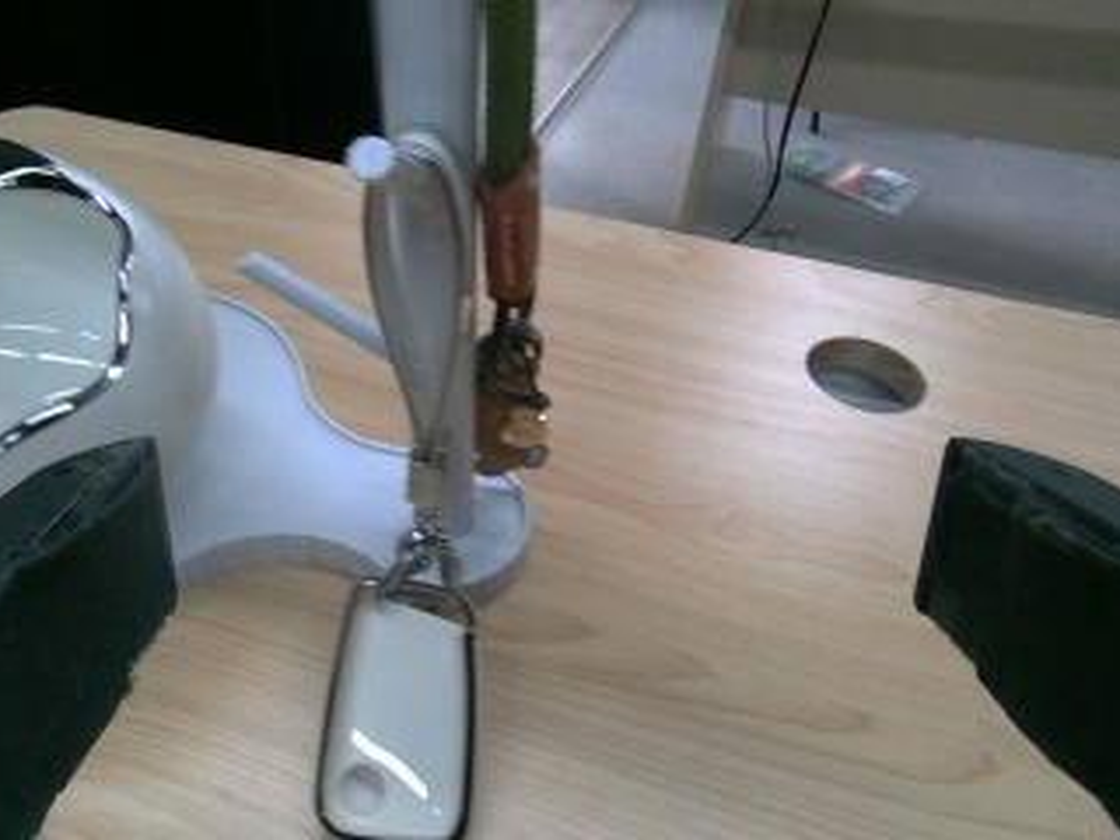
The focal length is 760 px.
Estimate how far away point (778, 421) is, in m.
0.306
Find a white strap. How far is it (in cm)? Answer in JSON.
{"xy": [418, 295], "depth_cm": 16.7}
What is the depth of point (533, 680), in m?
0.227
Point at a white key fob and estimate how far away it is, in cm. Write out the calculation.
Pixel: (397, 726)
Opposite edges: (329, 705), (475, 716)
Size in the image = √((475 − 329)² + (716 − 705)²) = 146 px
True size ≈ 3.9 cm
Depth = focal length × true size ÷ size in the image = 760 × 3.9 ÷ 146 = 20.3 cm
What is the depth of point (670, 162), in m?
1.803
